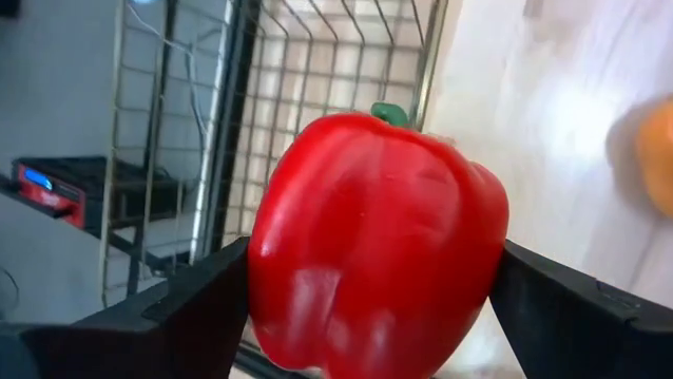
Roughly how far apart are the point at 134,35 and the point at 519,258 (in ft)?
6.07

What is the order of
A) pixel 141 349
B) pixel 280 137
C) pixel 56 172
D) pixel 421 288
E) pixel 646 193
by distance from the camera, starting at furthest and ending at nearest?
pixel 56 172, pixel 280 137, pixel 646 193, pixel 421 288, pixel 141 349

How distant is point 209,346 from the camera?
0.07m

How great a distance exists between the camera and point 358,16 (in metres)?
0.29

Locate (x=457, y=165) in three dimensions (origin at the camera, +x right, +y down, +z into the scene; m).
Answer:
(0.031, -0.006, 0.087)

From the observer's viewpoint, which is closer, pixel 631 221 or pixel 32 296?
pixel 631 221

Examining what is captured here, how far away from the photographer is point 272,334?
0.300 ft

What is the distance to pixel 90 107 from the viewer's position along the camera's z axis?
65.86 inches

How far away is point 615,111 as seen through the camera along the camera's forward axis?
231mm

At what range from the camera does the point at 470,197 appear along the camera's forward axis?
86 millimetres

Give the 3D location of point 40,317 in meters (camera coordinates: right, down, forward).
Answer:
(-1.785, 0.770, 2.050)

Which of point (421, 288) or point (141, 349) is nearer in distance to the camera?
point (141, 349)

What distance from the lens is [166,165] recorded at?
1450 mm

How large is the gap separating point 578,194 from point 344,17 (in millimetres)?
235

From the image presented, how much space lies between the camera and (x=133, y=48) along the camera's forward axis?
1.52 m

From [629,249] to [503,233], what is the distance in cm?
21.4

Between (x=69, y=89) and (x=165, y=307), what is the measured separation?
7.187 feet
